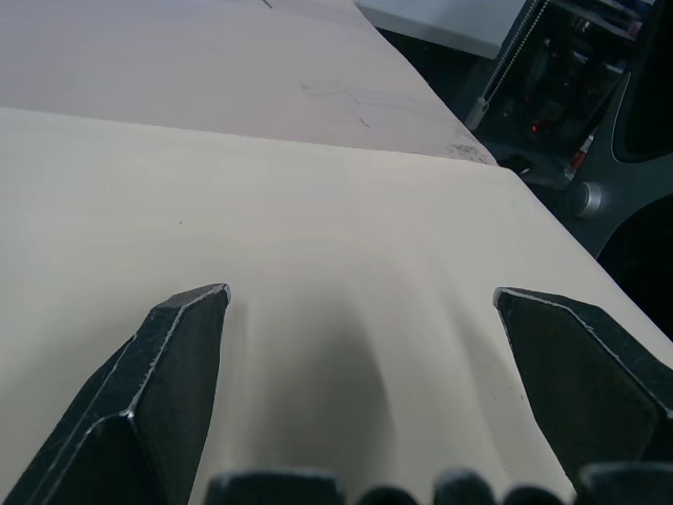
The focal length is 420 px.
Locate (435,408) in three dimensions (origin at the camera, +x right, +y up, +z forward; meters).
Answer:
(0.027, -0.041, 0.109)

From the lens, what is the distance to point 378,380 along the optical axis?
11.0 centimetres

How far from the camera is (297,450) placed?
0.303 feet

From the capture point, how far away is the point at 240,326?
0.111 metres

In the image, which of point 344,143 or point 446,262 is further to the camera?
point 344,143

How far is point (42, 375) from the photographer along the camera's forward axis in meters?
0.089

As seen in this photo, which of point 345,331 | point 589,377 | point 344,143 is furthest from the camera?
point 344,143

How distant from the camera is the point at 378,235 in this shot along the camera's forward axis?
0.156 m

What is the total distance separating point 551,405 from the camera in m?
0.081

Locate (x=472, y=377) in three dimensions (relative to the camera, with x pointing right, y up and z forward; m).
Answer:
(0.041, -0.036, 0.120)

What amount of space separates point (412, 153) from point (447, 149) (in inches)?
1.19

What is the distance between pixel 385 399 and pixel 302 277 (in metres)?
0.045

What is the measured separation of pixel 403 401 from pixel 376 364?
0.012 metres

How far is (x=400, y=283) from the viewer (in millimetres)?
132

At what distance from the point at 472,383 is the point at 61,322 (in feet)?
0.357

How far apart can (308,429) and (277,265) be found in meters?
0.052

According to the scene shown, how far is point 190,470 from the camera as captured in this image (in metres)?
0.072

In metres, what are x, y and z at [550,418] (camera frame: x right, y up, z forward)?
(0.043, -0.032, 0.081)

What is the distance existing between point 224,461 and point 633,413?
0.244 feet

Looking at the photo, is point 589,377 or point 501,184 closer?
point 589,377

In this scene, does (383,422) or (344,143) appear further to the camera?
(344,143)

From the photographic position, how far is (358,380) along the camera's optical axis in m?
0.109

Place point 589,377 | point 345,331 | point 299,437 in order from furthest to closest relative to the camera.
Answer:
point 345,331 > point 299,437 > point 589,377
